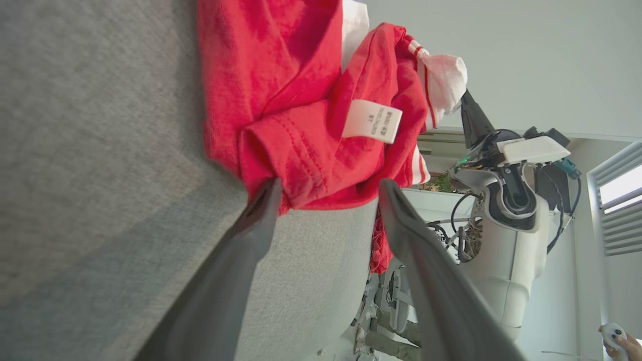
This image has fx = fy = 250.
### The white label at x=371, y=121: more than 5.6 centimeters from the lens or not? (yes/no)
Yes.

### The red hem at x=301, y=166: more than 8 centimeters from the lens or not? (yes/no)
Yes.

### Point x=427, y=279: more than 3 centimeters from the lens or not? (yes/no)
Yes.

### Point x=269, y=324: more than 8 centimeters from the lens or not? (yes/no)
Yes.

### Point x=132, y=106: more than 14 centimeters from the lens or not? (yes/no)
No.

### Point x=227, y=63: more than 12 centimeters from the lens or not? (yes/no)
No.

